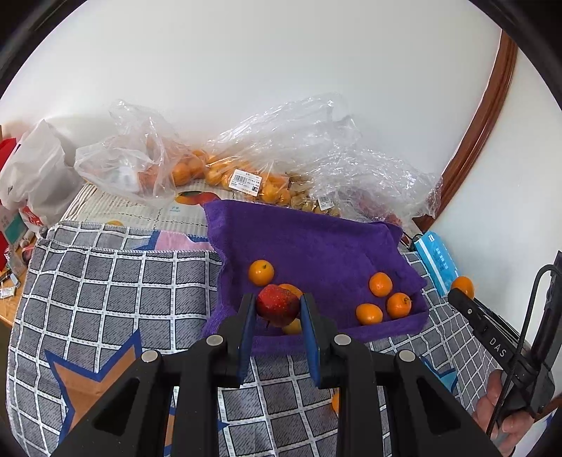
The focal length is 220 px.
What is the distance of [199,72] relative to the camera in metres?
0.288

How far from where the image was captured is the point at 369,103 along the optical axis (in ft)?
1.241

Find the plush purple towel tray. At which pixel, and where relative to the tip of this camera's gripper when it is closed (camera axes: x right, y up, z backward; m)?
(316, 239), offset (0.066, 0.043, -0.231)

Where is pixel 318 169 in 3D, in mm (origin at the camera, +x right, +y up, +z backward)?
(80, 147, -401)

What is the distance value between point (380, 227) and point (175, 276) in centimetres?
38.5

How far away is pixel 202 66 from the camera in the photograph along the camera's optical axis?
281 millimetres

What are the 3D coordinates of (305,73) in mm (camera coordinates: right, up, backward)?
(55, 332, -322)

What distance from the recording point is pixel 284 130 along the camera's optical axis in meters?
0.353

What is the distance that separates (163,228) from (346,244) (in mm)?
307

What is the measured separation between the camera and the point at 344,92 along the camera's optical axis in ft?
1.173

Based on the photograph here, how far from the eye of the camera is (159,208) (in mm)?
296

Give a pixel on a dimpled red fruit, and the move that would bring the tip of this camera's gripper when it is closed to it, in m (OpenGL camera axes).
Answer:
[277, 305], offset (0.000, 0.003, 0.021)

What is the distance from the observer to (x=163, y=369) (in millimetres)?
61

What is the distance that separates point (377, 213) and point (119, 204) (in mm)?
501

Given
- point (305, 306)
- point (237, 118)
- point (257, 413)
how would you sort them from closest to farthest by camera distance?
point (305, 306) < point (257, 413) < point (237, 118)

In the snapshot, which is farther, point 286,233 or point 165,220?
point 286,233

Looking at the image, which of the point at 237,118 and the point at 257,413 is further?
the point at 237,118

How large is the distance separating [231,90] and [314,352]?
0.432 m

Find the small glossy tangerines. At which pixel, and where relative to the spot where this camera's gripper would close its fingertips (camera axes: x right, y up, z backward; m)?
[380,284], offset (0.162, -0.027, -0.175)

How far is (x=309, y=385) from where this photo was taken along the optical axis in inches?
7.72
